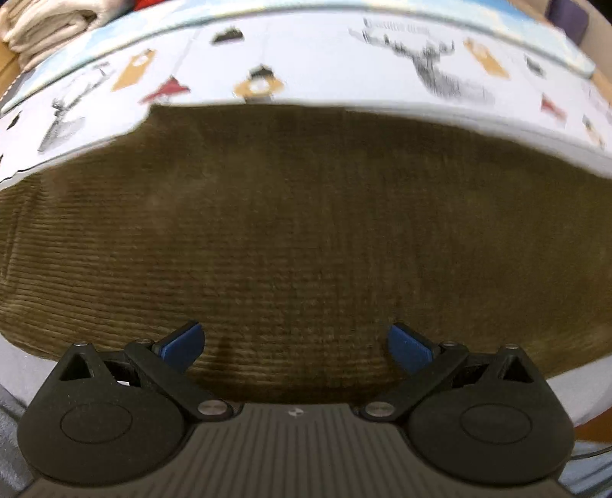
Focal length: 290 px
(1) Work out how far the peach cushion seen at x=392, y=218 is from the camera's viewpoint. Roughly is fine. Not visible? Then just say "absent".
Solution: absent
